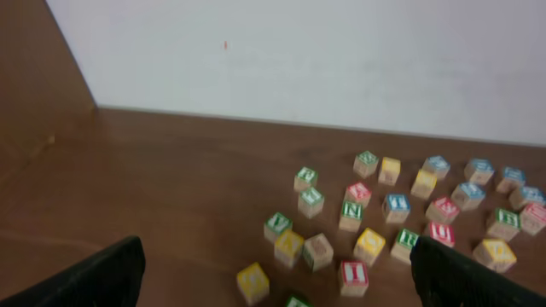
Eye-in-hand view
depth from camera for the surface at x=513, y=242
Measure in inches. 16.0 inches
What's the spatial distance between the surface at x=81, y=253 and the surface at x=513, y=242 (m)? 0.628 meters
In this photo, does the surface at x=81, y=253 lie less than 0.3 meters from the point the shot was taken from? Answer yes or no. No
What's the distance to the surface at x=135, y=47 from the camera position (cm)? 56.6 centimeters
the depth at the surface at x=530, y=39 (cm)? 45.5 centimeters
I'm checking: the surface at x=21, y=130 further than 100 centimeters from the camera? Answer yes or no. No
